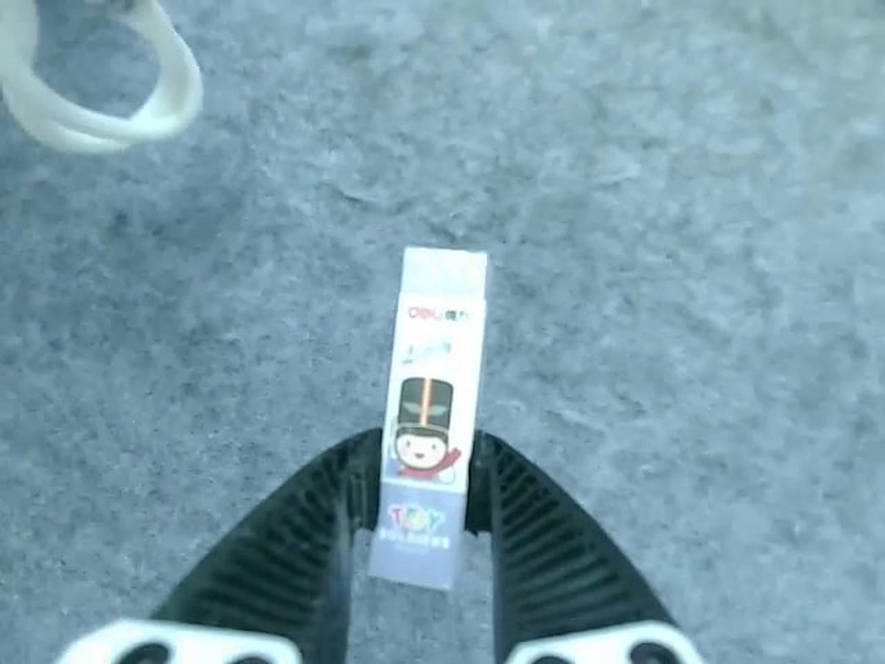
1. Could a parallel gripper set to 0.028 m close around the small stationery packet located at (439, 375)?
Yes.
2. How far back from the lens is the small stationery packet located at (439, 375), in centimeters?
12.0
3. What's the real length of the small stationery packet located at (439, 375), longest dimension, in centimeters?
6.4
